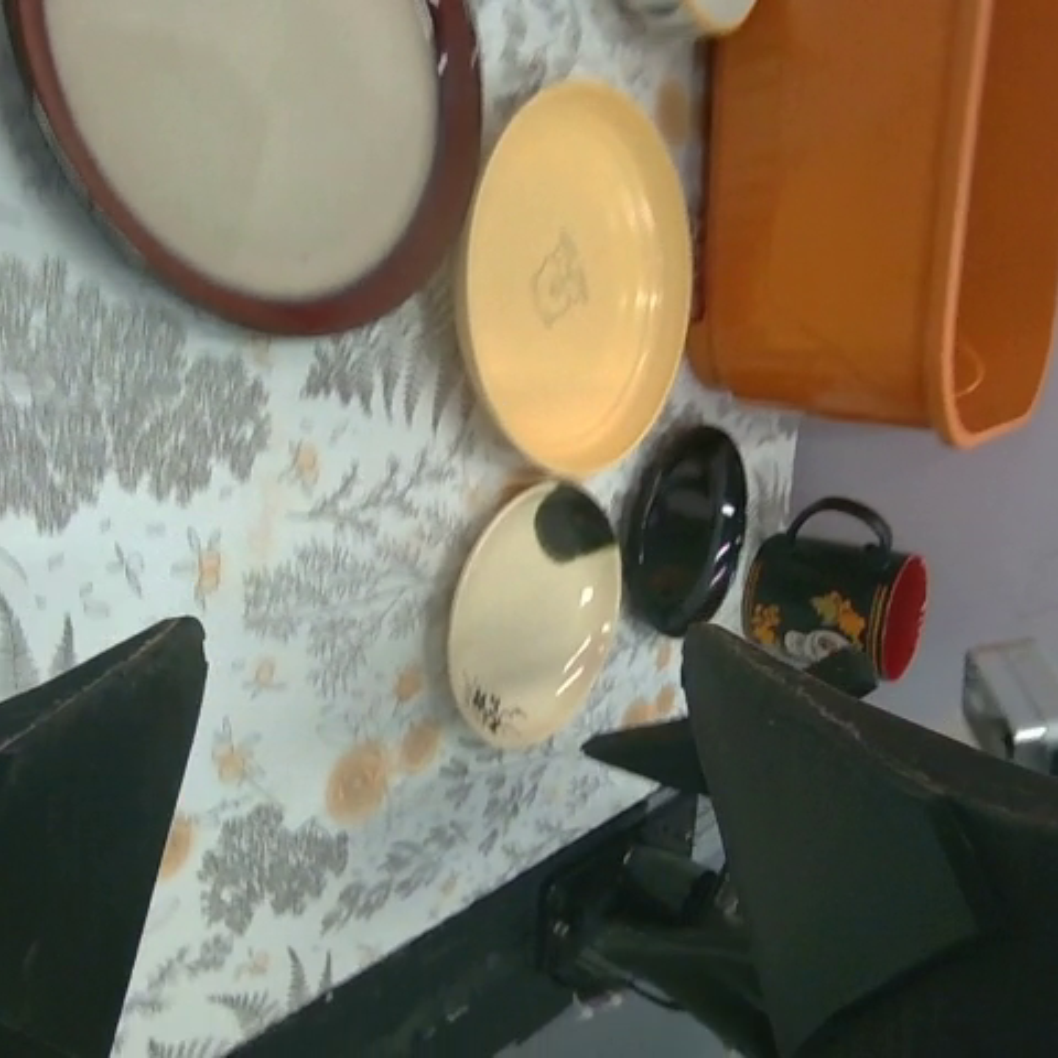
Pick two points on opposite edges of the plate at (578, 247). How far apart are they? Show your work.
Real size ≈ 19.6 cm
Opposite edges: (542, 466), (611, 89)
Size in pixels = √((611 − 542)² + (466 − 89)²) = 383 px
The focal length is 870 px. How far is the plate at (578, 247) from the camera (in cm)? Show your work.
Distance from the camera = focal length × real size / size in pixels = 870 × 19.6 / 383 = 44.5 cm
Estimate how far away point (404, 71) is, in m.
0.373
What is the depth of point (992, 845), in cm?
6.5
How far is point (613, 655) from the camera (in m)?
0.581
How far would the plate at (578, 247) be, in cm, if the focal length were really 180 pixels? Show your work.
Distance from the camera = focal length × real size / size in pixels = 180 × 19.6 / 383 = 9.2 cm
